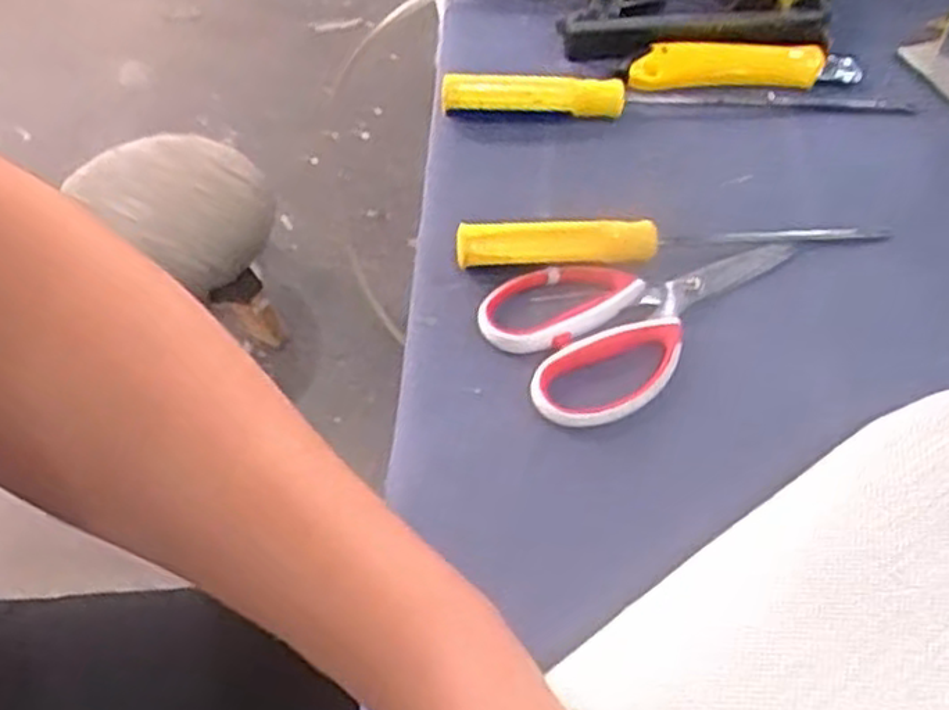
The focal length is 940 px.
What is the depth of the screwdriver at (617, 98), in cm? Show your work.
Edge pixels: (440, 89), (913, 113)
True size parallel to the image plane ~ 29.9 cm
Apparent size = sqrt((913 - 440)**2 + (113 - 89)**2) = 474 px
Depth = focal length * true size / apparent size = 940 * 29.9 / 474 = 59.3 cm
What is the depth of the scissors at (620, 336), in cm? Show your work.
Edge pixels: (491, 292), (784, 262)
True size parallel to the image plane ~ 16.0 cm
Apparent size = sqrt((784 - 491)**2 + (292 - 262)**2) = 295 px
Depth = focal length * true size / apparent size = 940 * 16.0 / 295 = 51.0 cm
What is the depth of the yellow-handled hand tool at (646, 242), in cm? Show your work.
Edge pixels: (455, 247), (886, 231)
True size parallel to the image plane ~ 24.3 cm
Apparent size = sqrt((886 - 455)**2 + (247 - 231)**2) = 431 px
Depth = focal length * true size / apparent size = 940 * 24.3 / 431 = 53.0 cm
